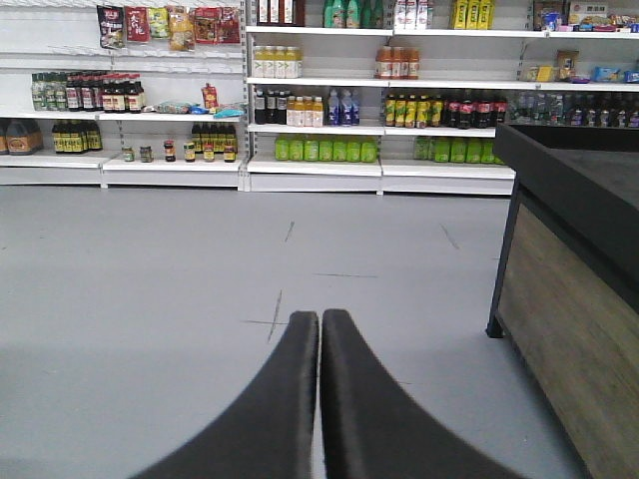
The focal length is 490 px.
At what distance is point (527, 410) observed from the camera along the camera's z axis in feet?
4.601

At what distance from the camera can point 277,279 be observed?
209.2 centimetres

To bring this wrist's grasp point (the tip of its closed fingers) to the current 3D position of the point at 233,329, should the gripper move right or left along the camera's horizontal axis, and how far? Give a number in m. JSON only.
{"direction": "left", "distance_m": 0.298}

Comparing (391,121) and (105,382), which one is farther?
(391,121)

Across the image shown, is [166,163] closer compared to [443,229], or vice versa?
[443,229]

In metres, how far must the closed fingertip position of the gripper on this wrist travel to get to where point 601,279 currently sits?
1.120

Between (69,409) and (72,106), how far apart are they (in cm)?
238.5

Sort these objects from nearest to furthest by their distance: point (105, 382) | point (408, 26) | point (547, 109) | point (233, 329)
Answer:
point (105, 382)
point (233, 329)
point (408, 26)
point (547, 109)

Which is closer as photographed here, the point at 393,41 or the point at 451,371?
the point at 451,371

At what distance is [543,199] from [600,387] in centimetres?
44.8

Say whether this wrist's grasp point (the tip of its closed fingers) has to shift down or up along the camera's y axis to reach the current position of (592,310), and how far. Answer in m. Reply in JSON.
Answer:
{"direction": "down", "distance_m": 0.159}

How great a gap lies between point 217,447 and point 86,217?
2.945m

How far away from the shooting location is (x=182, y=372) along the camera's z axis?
1526 millimetres

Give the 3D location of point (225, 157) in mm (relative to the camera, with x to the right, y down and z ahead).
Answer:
(-616, -450, 3279)

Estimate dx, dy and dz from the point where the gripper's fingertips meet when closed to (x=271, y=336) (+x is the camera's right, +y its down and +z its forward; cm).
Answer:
(-16.2, 35.9, 158.9)

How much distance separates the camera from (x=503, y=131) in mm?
1485

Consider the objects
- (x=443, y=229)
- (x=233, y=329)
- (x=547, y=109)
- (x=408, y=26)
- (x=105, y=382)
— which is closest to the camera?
(x=105, y=382)

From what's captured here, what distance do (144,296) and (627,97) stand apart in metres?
3.072

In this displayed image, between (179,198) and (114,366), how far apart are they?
1.638 meters

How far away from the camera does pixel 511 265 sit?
1574mm

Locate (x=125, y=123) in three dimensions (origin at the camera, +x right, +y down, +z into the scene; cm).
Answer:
(-132.3, -70.0, 341.4)

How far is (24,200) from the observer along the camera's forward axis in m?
2.962

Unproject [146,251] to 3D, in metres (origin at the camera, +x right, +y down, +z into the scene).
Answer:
(-0.804, 0.128, 2.325)

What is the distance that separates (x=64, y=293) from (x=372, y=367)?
6.999 feet

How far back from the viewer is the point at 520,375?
5.068ft

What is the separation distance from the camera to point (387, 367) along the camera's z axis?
1.567 m

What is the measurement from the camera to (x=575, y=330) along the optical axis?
1.161 m
